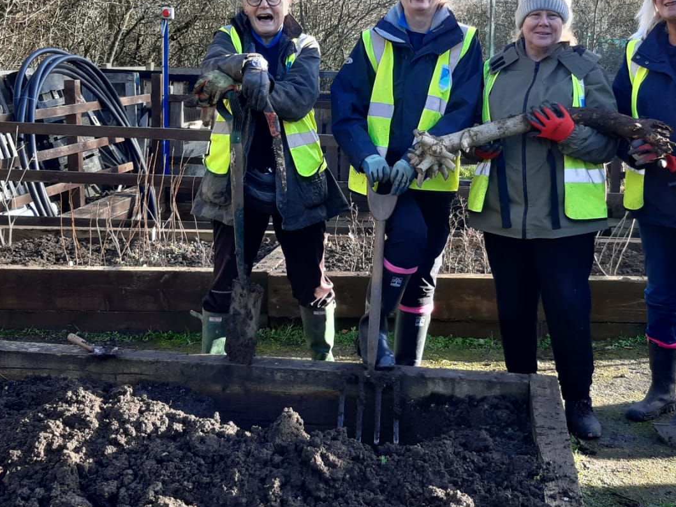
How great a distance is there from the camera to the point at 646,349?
486 centimetres

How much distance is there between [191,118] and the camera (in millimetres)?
11070

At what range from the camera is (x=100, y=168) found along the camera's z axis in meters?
9.41

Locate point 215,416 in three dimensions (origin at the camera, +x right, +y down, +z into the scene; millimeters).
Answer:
(-400, 531, 3149)

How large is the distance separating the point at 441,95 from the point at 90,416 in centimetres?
169

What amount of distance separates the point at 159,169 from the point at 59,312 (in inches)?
131

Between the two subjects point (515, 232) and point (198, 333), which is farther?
point (198, 333)

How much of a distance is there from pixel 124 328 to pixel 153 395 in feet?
6.43

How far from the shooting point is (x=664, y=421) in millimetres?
3815

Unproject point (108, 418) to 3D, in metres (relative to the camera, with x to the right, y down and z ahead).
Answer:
(-0.73, 0.52, 3.08)

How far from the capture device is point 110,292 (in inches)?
206

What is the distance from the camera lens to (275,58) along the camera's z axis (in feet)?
12.2

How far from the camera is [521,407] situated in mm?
3324

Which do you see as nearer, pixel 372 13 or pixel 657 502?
pixel 657 502

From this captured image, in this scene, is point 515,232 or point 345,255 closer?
point 515,232

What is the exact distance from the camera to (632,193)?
3.78 metres

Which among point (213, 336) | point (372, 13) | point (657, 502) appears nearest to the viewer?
point (657, 502)

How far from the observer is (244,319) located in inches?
133

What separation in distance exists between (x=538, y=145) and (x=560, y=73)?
297 mm

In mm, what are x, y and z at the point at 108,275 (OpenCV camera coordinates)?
(-1248, 115, 5225)

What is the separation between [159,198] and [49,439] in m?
4.36

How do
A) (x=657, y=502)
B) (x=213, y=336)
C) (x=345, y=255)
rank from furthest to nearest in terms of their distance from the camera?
(x=345, y=255), (x=213, y=336), (x=657, y=502)

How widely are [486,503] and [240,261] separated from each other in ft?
4.58
